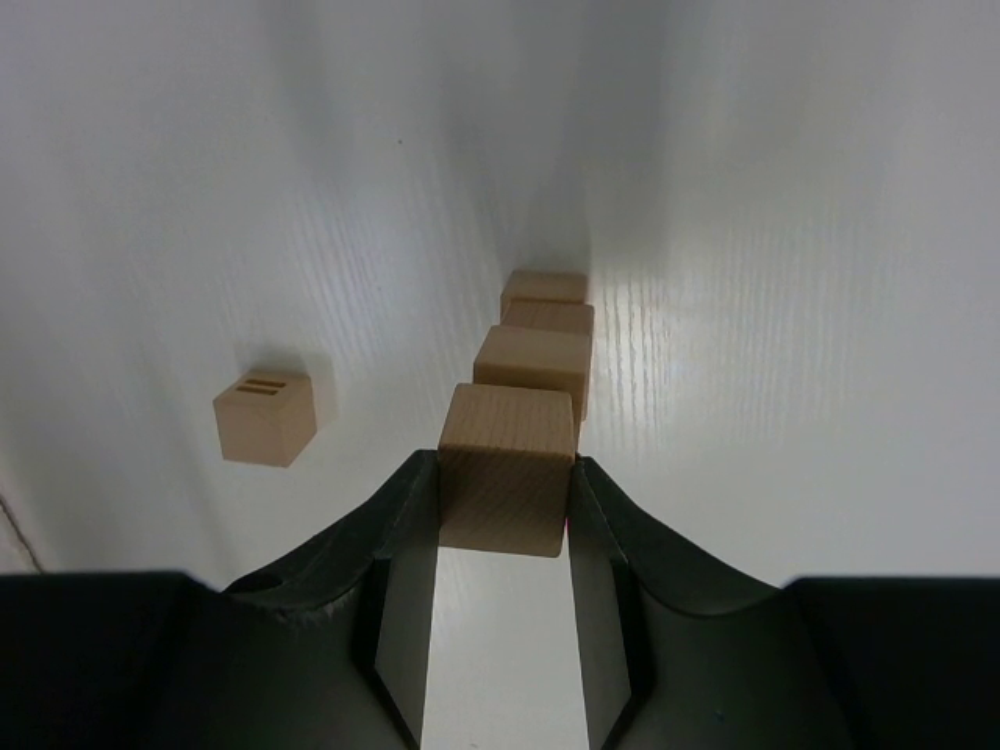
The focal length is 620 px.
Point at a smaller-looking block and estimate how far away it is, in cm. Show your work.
Pixel: (266, 413)
Opposite edges: (217, 419), (314, 419)
Size in pixels = 314 − 217 = 97 px
Actual size ≈ 4.0 cm
Depth = focal length × actual size / size in pixels = 620 × 4.0 / 97 = 25.6 cm
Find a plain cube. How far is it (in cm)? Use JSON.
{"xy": [525, 285], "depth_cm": 22.2}
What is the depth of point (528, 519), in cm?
14.0
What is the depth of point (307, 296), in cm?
25.5
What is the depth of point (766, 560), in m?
0.28
